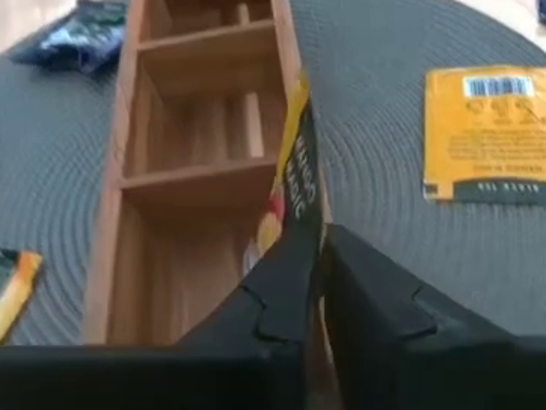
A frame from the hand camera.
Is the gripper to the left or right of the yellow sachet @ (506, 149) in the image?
Left
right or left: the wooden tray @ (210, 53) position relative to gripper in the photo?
Left
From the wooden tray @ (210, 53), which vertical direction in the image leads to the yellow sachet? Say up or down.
Down
